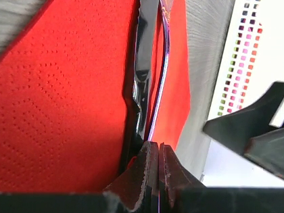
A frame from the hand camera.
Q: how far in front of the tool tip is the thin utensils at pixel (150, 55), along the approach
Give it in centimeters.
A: 1.7 centimeters
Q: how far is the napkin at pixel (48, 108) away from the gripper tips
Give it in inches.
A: 3.3 inches
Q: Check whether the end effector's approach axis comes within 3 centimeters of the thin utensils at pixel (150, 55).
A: no
